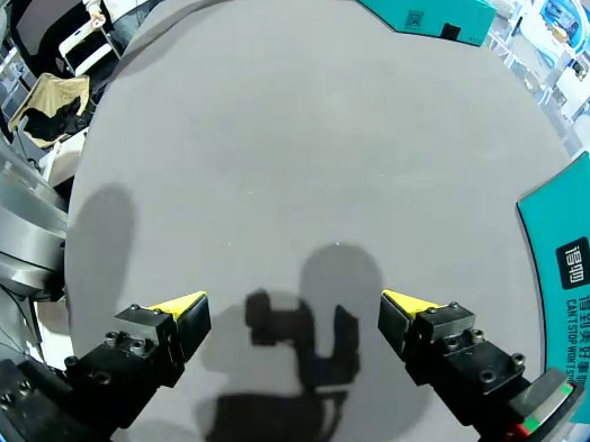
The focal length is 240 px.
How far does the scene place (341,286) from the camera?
0.658ft

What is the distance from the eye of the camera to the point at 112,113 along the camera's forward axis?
290 mm

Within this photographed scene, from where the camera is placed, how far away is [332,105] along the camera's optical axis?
26.7 cm

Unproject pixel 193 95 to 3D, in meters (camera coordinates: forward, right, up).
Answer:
(0.285, -0.146, 0.179)

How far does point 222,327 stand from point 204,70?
0.361 meters

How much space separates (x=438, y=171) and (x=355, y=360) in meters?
0.218

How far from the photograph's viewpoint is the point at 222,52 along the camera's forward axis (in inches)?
12.61

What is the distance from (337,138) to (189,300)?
221 mm

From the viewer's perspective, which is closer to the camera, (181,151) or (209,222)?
(209,222)

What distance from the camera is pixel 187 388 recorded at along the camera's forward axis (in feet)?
0.554

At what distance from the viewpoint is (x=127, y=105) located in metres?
0.291

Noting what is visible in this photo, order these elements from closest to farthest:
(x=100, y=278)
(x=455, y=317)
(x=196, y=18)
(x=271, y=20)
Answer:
(x=455, y=317) < (x=100, y=278) < (x=271, y=20) < (x=196, y=18)

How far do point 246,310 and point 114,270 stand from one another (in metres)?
0.160

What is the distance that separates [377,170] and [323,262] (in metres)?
0.112

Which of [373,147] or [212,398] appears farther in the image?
[373,147]

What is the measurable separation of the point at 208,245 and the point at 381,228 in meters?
0.164

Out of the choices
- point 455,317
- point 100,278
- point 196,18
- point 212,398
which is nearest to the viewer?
point 455,317

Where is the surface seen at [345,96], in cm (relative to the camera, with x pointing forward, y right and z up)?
(27.3, 6.5, 16.0)

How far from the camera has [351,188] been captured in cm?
23.0

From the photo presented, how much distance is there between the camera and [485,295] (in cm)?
18.7

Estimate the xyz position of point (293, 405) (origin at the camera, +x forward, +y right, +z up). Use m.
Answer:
(0.166, -0.001, -0.165)

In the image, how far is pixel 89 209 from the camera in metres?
0.232

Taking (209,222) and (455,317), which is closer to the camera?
(455,317)
